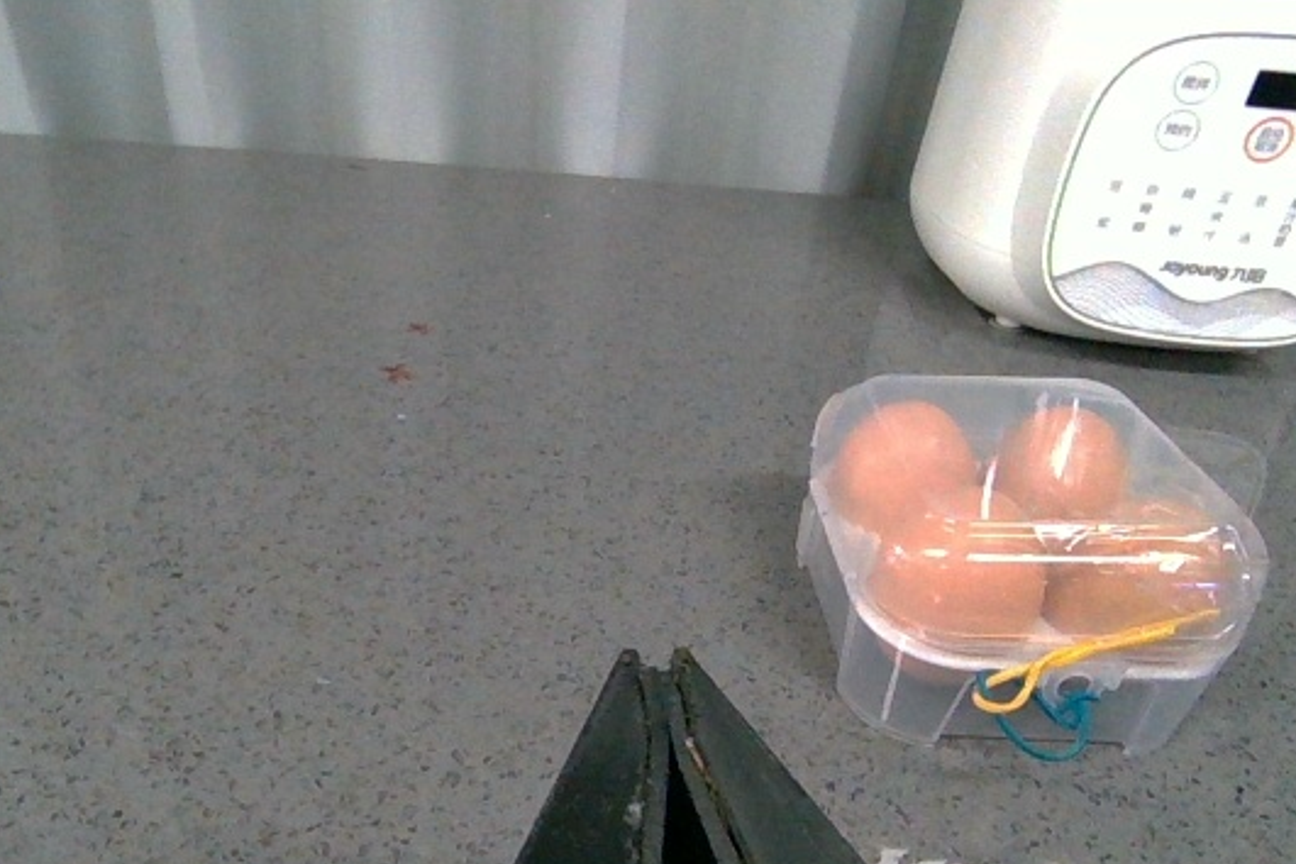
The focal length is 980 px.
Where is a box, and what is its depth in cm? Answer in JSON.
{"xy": [997, 525], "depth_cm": 23.2}
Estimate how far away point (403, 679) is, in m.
0.264
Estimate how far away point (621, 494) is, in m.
0.349
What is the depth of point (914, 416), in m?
0.279
